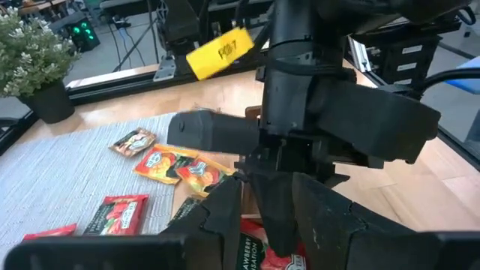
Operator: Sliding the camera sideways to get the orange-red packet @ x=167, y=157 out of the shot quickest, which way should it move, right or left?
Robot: right
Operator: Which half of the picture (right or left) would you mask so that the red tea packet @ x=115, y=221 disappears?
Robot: left
